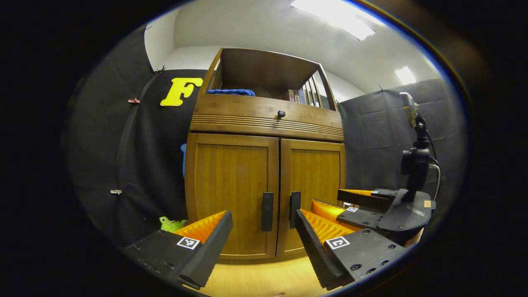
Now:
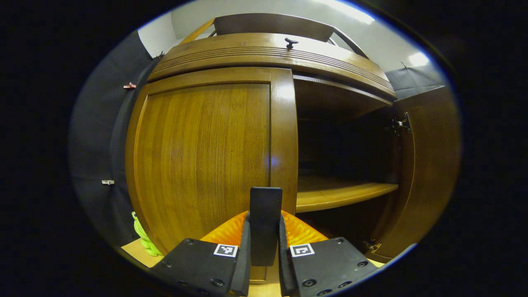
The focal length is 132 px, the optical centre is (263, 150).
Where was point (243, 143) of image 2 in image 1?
[257, 176]
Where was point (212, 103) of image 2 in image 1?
[242, 157]
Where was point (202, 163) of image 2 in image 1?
[239, 184]
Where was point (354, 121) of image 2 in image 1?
hidden
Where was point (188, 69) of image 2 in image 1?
[223, 131]
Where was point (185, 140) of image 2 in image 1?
[230, 174]
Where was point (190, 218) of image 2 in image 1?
[230, 210]
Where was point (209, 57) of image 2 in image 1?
[234, 124]
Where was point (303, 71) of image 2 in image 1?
[284, 137]
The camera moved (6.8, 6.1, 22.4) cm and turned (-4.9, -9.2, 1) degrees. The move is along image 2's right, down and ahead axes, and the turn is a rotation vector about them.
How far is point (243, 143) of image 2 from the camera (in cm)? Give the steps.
Same point in image 1: (257, 176)
Lens distortion: small
Without the rotation = (257, 176) rotated by (4.9, 9.2, -1) degrees = (279, 164)
Parallax in x = 279 - 243 = 36 px
Pixels from centre = 279 - 263 = 16 px
Depth = (focal length * move right - pixels from centre * move ahead) / parallax = (132 * 6.8 - 16 * 22.4) / 36 = (897.6 - 358.4) / 36 = 539.2 / 36 = 15.0 cm
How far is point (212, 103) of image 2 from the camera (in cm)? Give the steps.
Same point in image 1: (242, 157)
Lens distortion: too large to triangulate
Depth by eye ≈ 15.5 cm
